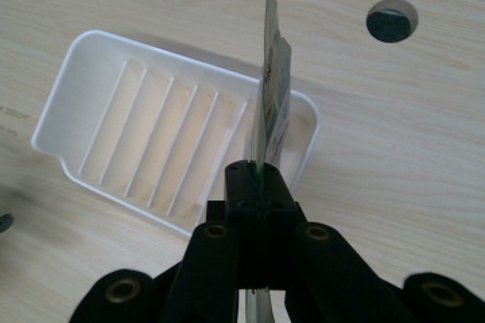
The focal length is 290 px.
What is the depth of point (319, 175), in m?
0.298
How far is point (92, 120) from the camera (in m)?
0.303
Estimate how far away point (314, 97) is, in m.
0.308
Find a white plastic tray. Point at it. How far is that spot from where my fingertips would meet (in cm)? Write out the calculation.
Where the fingertips would meet: at (242, 178), depth ≈ 11.2 cm
White plastic tray: at (144, 124), depth ≈ 28.7 cm
Forward = object depth - fingertip depth = 28.7 - 11.2 = 17.5 cm
Right of the fingertips ≈ -8.1 cm
Down from the fingertips ≈ -4.3 cm
Total distance = √(forward² + right² + down²) = √(17.5² + (-8.1)² + (-4.3)²) = 19.8 cm
